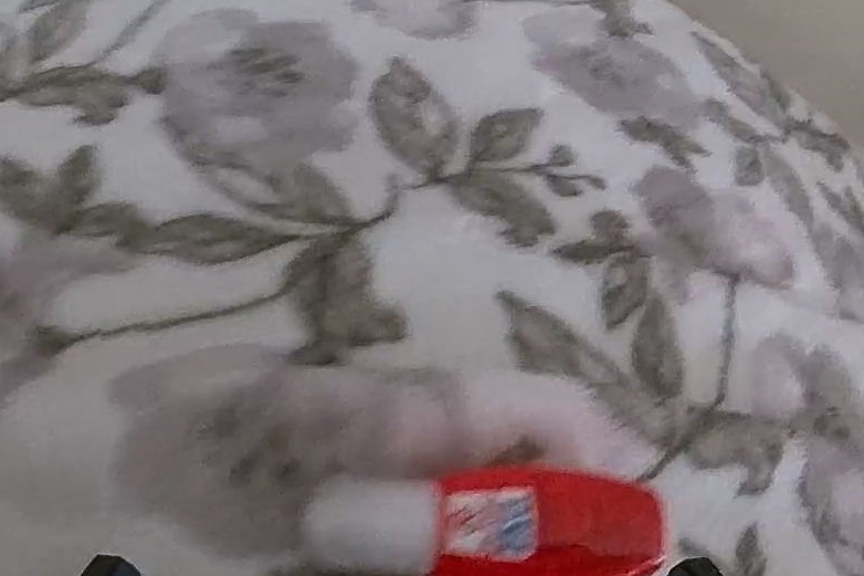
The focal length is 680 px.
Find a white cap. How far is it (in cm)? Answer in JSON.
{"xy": [360, 524], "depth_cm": 12.5}
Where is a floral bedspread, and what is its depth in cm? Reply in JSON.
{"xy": [42, 179], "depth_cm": 15.3}
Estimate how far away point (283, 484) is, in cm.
13.6
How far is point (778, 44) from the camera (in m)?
0.286
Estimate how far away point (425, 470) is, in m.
0.141
